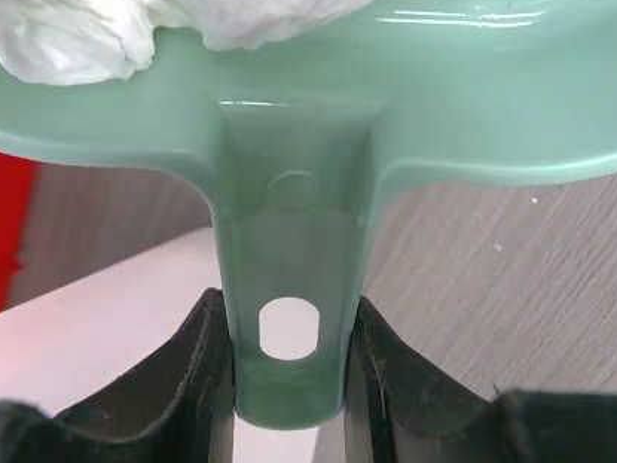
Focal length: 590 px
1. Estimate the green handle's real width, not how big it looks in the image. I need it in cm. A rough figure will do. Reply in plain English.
Just about 3cm.
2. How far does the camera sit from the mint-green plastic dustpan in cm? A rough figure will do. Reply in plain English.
9cm or so.
